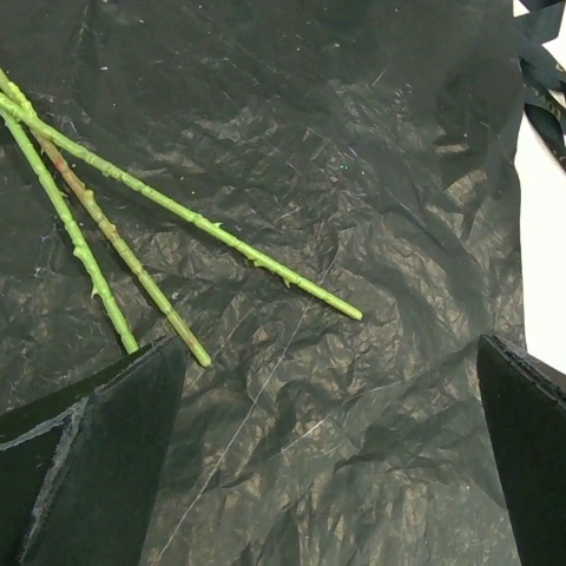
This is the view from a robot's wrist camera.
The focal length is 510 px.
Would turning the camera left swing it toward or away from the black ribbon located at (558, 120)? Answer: Away from
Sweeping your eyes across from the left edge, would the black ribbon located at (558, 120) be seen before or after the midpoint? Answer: After
